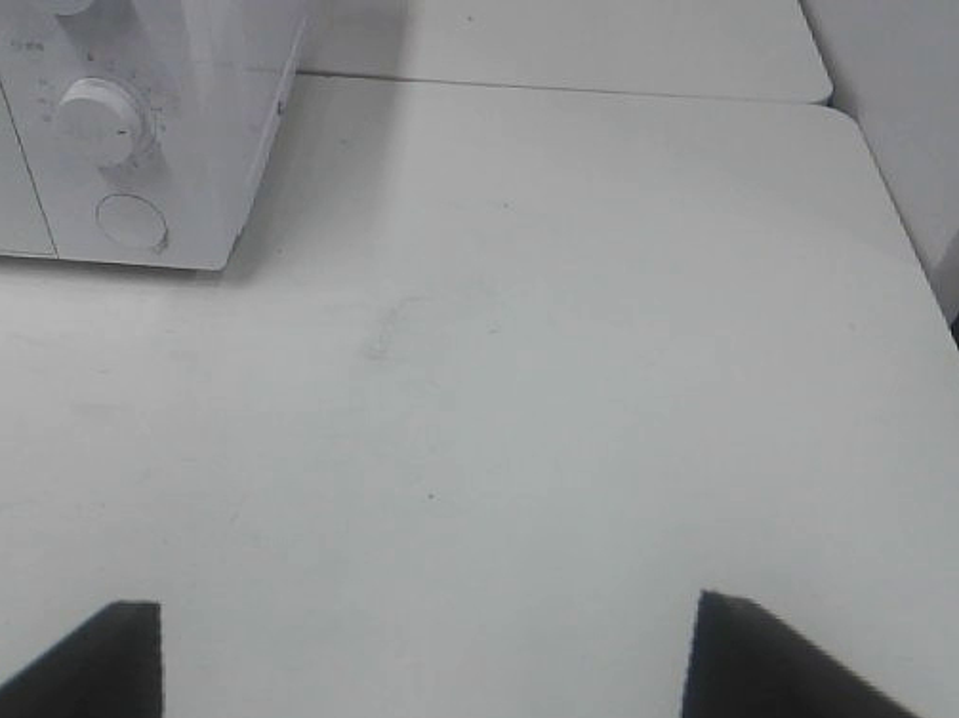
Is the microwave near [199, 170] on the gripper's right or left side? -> Left, no doubt.
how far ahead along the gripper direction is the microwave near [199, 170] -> Approximately 38.9cm.
